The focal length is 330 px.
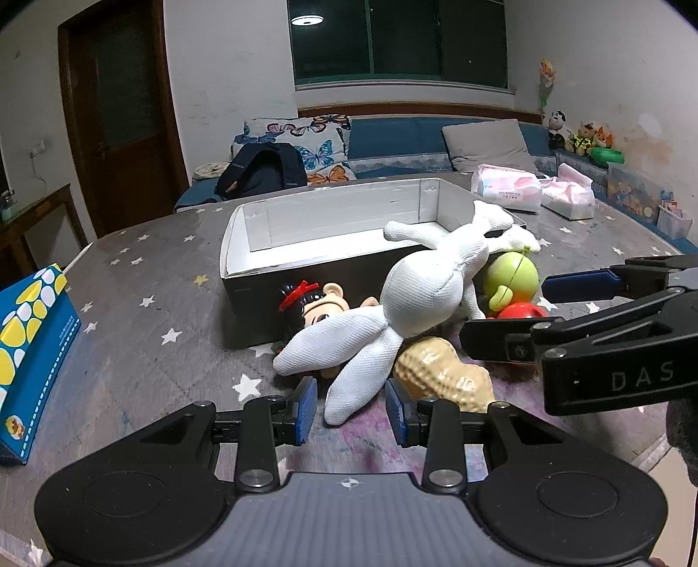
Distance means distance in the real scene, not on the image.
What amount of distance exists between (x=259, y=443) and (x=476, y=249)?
0.196 metres

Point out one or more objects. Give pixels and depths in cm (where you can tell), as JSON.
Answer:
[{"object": "open box", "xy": [332, 236], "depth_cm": 43.4}, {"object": "tan peanut toy", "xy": [441, 371], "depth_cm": 19.5}, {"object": "mouse doll", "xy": [314, 301], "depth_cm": 22.6}, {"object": "red toy", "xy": [521, 312]}, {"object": "white plush toy", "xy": [419, 297], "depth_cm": 19.5}, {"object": "green toy", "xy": [511, 275], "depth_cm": 23.3}]

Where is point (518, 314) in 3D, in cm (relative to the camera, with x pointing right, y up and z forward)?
(12.1, -0.6, 21.4)

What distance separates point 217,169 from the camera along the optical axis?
4.760 feet

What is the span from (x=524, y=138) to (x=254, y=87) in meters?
1.926

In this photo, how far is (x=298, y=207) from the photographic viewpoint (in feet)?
1.317

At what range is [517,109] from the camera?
235.6 centimetres

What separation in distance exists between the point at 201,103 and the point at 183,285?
1913 millimetres

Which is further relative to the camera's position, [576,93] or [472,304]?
[576,93]

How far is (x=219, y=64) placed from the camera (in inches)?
58.23

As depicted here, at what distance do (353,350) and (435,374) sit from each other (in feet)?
0.179

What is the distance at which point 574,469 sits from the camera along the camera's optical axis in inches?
2.10

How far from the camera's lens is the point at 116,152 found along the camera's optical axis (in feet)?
5.686

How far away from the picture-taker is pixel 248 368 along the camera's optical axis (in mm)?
256

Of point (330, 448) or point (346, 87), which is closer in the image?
point (330, 448)

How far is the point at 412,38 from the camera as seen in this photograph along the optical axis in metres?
2.087

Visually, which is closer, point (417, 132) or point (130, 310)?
point (130, 310)

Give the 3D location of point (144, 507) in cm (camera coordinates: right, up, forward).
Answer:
(-3.9, -3.8, 4.3)
